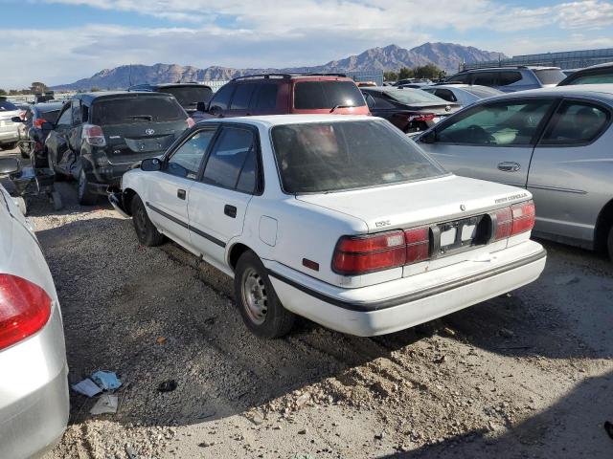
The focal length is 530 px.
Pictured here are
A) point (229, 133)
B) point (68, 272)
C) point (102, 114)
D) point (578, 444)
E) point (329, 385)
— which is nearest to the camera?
point (578, 444)

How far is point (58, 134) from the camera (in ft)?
30.2

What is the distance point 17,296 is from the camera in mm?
2184

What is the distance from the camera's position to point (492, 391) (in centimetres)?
314

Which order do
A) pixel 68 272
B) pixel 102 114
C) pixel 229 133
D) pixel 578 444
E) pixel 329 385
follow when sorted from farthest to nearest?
pixel 102 114 > pixel 68 272 > pixel 229 133 > pixel 329 385 > pixel 578 444

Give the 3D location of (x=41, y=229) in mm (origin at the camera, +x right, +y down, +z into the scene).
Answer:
(-3436, 6, 6934)

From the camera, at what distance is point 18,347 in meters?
2.10

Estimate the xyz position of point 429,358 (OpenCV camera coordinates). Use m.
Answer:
(0.81, 0.85, 3.54)

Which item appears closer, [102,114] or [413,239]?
[413,239]

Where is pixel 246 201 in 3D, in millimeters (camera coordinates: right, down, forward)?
(-415, -196, 3701)

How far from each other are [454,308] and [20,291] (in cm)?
236

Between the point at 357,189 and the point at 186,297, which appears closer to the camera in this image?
the point at 357,189

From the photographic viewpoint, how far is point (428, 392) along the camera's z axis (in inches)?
124

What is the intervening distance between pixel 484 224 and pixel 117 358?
2.62 meters

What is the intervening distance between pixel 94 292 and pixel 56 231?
7.92 feet

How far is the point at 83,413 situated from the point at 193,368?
0.71 meters

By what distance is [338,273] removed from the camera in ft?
9.77

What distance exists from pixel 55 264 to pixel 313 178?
3382mm

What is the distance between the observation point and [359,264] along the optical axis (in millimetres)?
2939

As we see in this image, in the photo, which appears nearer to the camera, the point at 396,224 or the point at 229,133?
the point at 396,224

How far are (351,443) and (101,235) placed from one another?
478 centimetres

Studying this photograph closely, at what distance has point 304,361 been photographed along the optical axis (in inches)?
139

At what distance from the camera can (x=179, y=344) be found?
12.5 feet
